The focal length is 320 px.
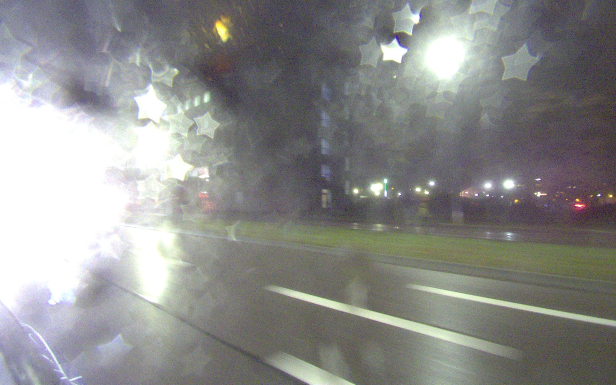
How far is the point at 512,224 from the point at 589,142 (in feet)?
21.6

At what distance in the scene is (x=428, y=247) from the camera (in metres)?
8.24

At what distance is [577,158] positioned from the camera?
17.2m

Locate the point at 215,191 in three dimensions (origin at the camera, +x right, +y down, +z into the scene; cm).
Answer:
(-1406, -1, 5107)

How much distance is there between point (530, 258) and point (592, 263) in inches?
36.6

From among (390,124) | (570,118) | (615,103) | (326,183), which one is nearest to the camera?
(615,103)

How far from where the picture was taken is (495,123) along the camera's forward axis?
19853 mm

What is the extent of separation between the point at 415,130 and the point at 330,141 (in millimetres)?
27750

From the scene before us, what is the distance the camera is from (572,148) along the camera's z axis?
16711 millimetres

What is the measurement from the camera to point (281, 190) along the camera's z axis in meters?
42.2

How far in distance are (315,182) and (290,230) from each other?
34.9m

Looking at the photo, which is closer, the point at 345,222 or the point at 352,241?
the point at 352,241

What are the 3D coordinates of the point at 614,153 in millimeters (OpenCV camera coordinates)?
(15968, -1883, 16426)

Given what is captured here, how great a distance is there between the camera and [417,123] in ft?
77.0

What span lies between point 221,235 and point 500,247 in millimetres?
8459

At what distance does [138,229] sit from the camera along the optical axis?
611 inches

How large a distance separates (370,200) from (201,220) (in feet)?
123

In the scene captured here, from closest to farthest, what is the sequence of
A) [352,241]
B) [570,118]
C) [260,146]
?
[352,241], [570,118], [260,146]

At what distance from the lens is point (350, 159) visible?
2153 inches

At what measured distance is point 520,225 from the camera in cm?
2041

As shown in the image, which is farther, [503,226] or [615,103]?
[503,226]

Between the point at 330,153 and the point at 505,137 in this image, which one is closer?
the point at 505,137

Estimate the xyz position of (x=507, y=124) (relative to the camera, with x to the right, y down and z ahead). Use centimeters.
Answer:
(1259, -404, 1976)
